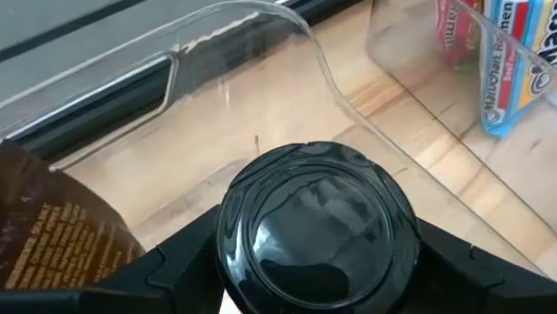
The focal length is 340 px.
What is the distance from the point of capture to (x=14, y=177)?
0.084 m

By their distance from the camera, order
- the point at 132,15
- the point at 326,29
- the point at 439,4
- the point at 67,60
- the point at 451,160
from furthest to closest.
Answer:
the point at 132,15, the point at 67,60, the point at 326,29, the point at 439,4, the point at 451,160

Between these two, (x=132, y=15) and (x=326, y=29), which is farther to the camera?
(x=132, y=15)

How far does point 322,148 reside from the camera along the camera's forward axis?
0.276 ft

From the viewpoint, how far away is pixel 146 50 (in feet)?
0.816

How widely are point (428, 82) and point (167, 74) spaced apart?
193 millimetres

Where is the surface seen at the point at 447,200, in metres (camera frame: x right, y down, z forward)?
(0.105, 0.027, 0.213)

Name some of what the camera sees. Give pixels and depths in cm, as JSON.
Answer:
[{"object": "black-capped bottle", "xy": [317, 229], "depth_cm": 7.4}, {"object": "brown packet", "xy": [24, 229], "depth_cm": 8.4}]

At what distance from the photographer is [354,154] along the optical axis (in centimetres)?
8.3

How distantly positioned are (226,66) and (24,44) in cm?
179.6

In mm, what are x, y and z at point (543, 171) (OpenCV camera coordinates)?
(173, 10, 223)

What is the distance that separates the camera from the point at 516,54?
0.660ft

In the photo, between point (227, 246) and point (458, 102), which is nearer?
point (227, 246)

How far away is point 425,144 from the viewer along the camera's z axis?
0.233 metres

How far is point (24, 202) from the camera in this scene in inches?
3.36

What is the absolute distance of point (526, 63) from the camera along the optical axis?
20.3 cm

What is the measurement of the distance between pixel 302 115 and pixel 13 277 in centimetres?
19.2

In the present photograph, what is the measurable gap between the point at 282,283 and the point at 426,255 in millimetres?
31
